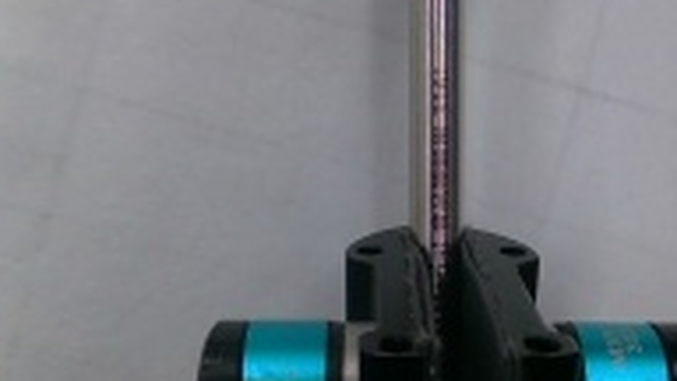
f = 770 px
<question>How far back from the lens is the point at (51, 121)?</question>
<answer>Around 5 inches.</answer>
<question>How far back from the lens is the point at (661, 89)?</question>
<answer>Around 4 inches.</answer>
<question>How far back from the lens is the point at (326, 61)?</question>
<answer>Around 5 inches.</answer>
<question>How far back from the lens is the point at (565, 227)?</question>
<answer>Around 4 inches.</answer>
